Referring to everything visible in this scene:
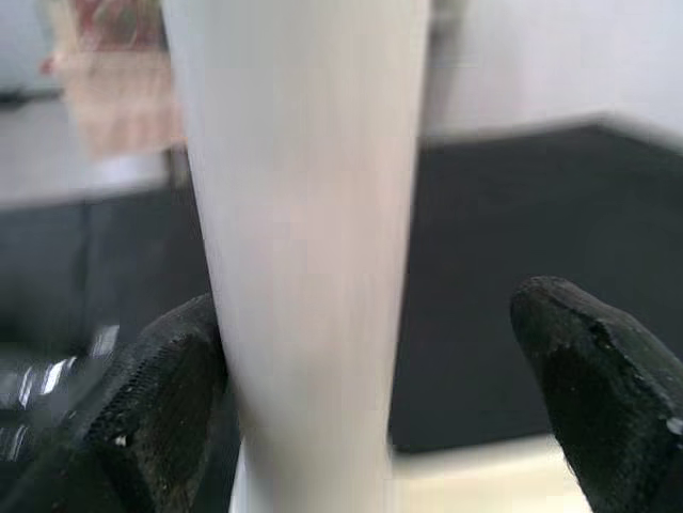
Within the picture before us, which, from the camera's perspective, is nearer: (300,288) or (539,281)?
(300,288)

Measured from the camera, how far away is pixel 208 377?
0.076 m

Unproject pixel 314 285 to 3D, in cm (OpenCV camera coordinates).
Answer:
(-0.4, 0.5, 6.9)

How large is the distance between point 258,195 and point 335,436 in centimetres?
4.9

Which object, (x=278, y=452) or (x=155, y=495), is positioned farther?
(x=278, y=452)

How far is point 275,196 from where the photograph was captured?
6.2cm

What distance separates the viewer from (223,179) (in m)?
0.064

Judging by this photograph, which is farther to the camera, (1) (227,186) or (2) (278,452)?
(2) (278,452)

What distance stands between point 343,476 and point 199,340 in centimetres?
4.2

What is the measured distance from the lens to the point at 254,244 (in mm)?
66

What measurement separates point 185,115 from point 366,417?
6.3 centimetres

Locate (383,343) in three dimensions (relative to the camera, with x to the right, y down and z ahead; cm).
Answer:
(0.8, 1.7, 8.2)

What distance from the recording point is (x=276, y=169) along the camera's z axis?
6.1 centimetres

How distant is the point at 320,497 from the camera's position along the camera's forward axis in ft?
0.298

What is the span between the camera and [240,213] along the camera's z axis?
0.212ft

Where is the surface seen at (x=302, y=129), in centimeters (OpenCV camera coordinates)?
(-0.5, -1.6, 5.8)

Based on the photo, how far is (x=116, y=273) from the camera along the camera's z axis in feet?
1.102

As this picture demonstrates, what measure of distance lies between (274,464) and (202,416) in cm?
2.4

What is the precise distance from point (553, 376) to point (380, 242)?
0.042 metres

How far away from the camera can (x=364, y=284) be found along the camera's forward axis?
7.2 cm
